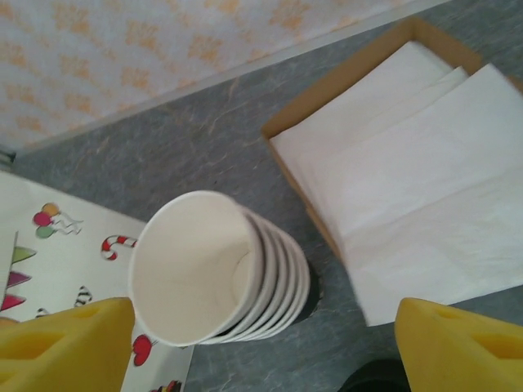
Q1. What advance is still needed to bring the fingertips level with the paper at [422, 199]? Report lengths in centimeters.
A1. 19.2

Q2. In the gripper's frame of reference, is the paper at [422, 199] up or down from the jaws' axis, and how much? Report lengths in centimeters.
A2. down 6.1

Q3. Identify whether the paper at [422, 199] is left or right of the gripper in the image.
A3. right

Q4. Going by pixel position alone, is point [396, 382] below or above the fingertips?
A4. below

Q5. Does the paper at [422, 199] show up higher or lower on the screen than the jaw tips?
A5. higher

